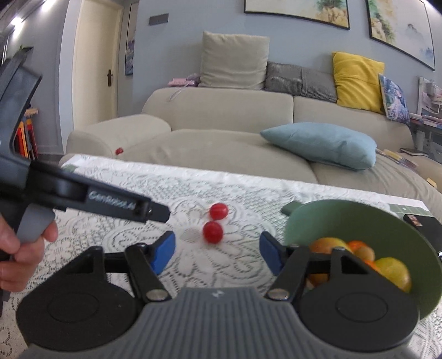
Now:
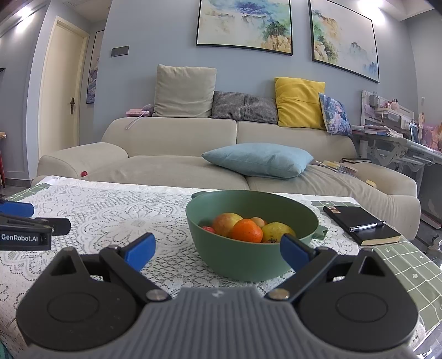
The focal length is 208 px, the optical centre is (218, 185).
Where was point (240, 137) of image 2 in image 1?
[297, 114]
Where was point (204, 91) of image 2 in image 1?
[257, 60]
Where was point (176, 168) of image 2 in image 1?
[230, 146]
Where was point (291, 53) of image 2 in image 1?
[348, 27]
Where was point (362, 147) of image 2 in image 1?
[418, 138]
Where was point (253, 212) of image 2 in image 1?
[352, 232]
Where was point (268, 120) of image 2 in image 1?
[326, 98]
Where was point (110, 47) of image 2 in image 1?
[148, 15]
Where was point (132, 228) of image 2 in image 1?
[181, 243]
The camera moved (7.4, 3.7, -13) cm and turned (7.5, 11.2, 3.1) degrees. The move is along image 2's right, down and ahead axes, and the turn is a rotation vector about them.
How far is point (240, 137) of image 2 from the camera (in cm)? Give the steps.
Match in image 1: (297, 114)
Lens distortion: too large to triangulate
Depth by eye ≈ 139.8 cm
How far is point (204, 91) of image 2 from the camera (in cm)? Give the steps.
Match in image 1: (257, 60)
Lens distortion: too large to triangulate
Depth by eye ≈ 142.2 cm
